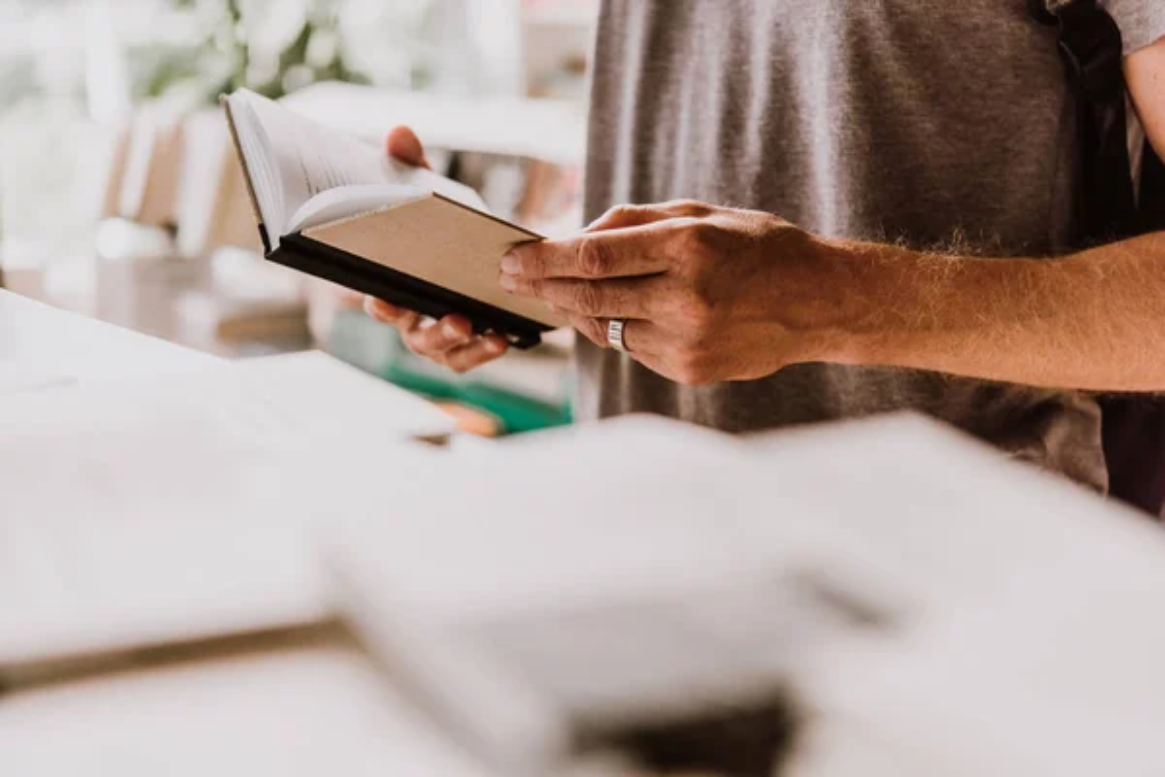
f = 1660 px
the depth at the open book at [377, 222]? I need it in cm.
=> 77.2
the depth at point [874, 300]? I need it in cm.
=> 79.1
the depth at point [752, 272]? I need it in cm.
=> 76.7
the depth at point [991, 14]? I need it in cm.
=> 86.8
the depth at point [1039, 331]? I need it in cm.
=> 81.0
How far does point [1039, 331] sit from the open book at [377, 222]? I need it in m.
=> 0.325
